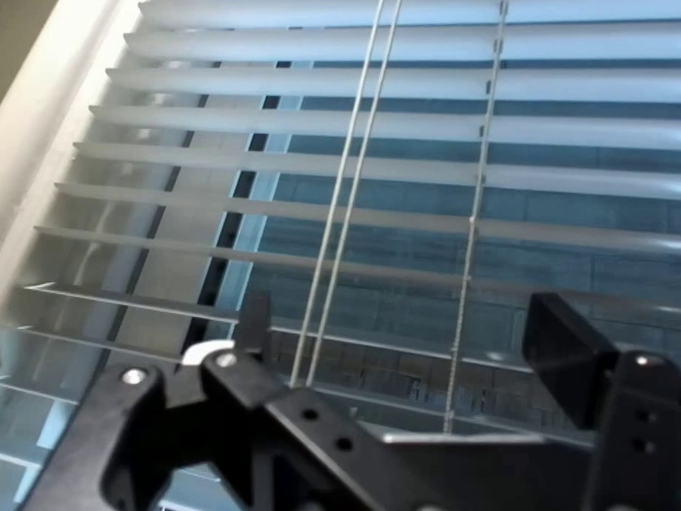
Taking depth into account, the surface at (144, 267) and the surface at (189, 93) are 10.1 cm apart.
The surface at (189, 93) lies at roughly 29.3 cm from the camera.
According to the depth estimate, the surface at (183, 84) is 28.6 cm from the camera.
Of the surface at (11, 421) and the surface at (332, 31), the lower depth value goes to the surface at (11, 421).
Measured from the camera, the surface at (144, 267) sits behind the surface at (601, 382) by 13.1 cm.
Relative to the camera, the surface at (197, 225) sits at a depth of 27.0 cm.
